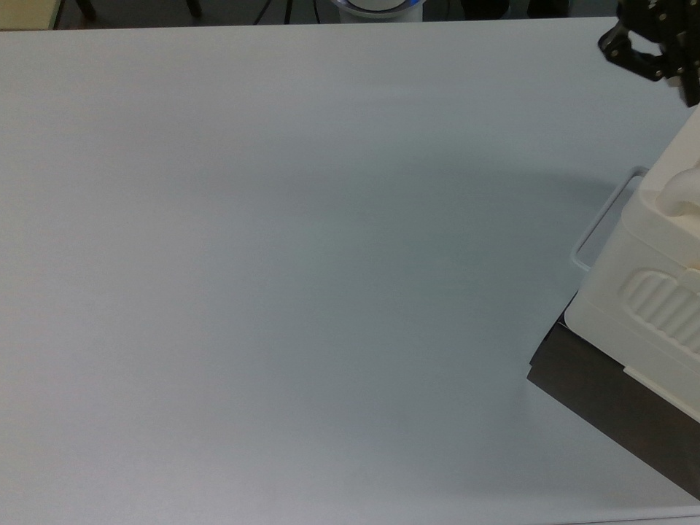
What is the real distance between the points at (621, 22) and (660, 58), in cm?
6.0
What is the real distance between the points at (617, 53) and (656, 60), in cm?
4.5
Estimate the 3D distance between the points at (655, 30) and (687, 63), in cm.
5.0
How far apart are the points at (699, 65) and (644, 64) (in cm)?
5.0
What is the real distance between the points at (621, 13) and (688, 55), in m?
0.07
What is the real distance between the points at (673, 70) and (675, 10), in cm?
5.3
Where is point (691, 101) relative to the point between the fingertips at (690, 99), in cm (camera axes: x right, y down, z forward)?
-0.4, 0.5, -1.1
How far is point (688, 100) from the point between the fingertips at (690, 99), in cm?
1.5
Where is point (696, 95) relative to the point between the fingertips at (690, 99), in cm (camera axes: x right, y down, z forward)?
-0.1, 0.0, -1.5
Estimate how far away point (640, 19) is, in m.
0.53
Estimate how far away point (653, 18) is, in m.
0.53
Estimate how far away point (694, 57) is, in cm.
55.8
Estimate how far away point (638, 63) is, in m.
0.56
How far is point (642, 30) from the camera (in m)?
0.54
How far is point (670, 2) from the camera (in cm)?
52.5
